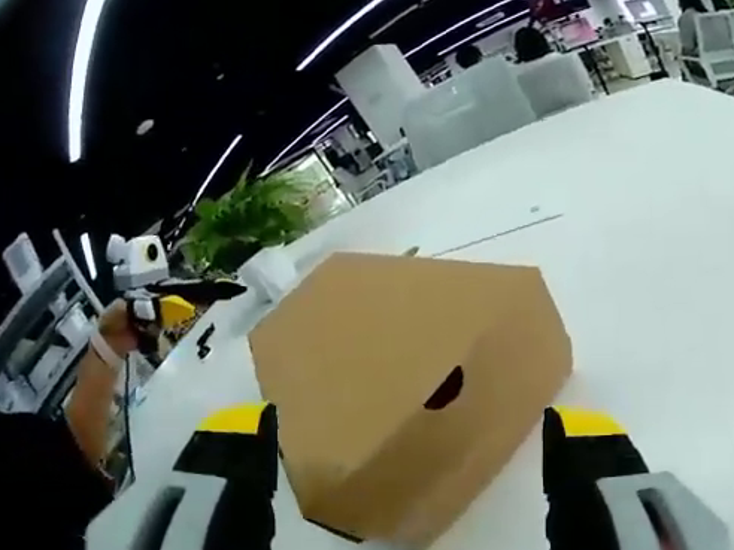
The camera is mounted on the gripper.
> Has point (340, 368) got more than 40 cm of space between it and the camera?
No
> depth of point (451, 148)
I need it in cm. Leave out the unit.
98.5
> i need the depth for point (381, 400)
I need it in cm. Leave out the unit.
13.5
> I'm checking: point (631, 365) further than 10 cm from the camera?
Yes
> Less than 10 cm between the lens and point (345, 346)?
No
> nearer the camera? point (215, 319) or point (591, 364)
point (591, 364)
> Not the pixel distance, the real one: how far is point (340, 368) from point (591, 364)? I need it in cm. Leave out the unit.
16.5
